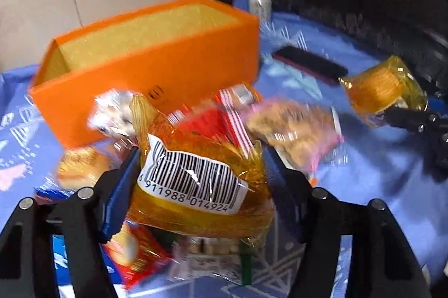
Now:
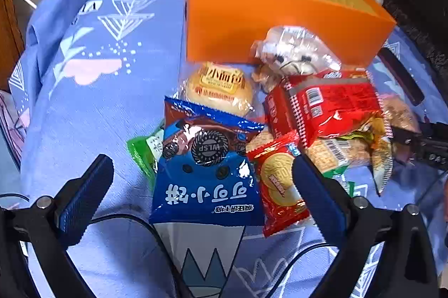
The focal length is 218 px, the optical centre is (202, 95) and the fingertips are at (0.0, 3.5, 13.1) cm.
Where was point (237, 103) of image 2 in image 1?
[89, 178]
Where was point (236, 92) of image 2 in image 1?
[86, 169]
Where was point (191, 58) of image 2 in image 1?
[67, 147]
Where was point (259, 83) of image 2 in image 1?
[117, 151]
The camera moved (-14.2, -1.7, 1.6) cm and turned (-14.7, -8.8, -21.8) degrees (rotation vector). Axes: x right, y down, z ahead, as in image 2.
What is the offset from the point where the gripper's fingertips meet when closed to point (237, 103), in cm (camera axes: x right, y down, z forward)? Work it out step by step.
Same point in image 1: (89, 178)
Lens distortion: too large to triangulate
Depth ≈ 21.9 cm
Right of the camera = (x - centre x) × depth / focal length = (237 - 202) × 21.9 / 218 = 3.5 cm
Down from the camera = (y - centre y) × depth / focal length = (103 - 95) × 21.9 / 218 = 0.8 cm
Offset = (right, down, depth) - fingertips = (3.5, 0.8, 21.9) - (0.0, 3.5, 13.1) = (3.5, -2.7, 8.8) cm
Would the fingertips close on that exact spot? no
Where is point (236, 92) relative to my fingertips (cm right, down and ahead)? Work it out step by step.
Same point in image 1: (86, 169)
Lens distortion: too large to triangulate
Depth ≈ 22.3 cm
Right of the camera = (x - centre x) × depth / focal length = (236 - 202) × 22.3 / 218 = 3.5 cm
Down from the camera = (y - centre y) × depth / focal length = (92 - 95) × 22.3 / 218 = -0.3 cm
Offset = (right, down, depth) - fingertips = (3.5, -0.3, 22.3) - (0.0, 3.5, 13.1) = (3.5, -3.8, 9.2) cm
Would the fingertips close on that exact spot? no
